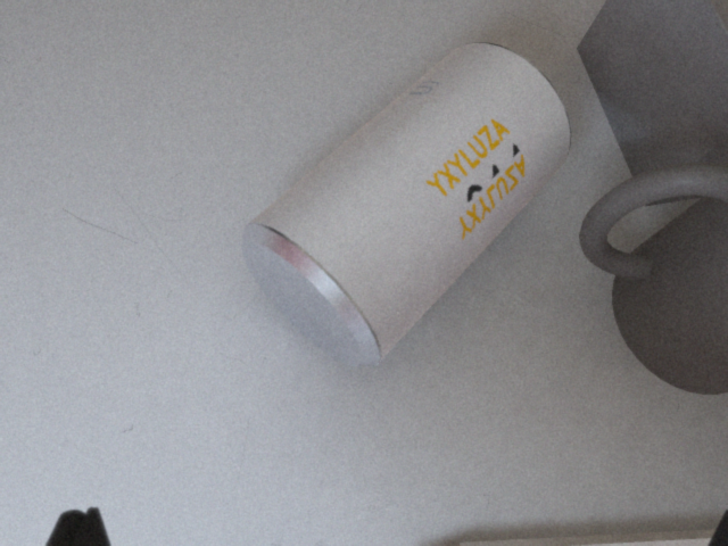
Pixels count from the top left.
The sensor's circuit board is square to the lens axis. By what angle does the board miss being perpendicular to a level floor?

67 degrees

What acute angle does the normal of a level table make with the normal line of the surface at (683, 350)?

90 degrees

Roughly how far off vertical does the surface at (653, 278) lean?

1 degree

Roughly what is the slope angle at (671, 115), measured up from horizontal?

90 degrees

